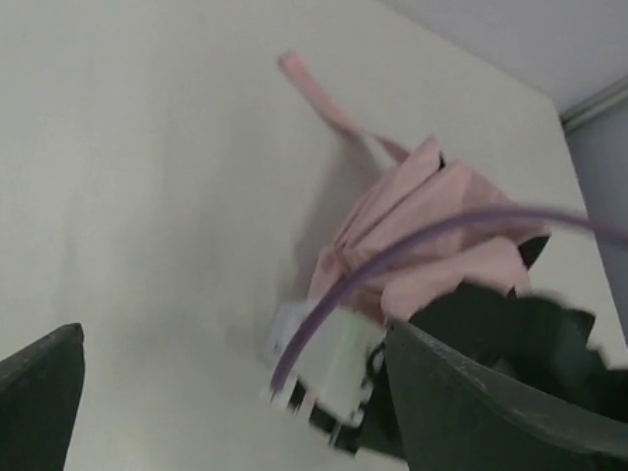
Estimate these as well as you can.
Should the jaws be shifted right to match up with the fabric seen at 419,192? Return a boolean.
true
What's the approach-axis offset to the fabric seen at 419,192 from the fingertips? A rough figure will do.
26 centimeters in the pointing direction.
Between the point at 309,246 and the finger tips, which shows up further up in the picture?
The point at 309,246 is further up in the picture.
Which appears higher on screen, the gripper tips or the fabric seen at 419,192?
In the 2D image, the fabric seen at 419,192 appears higher than the gripper tips.
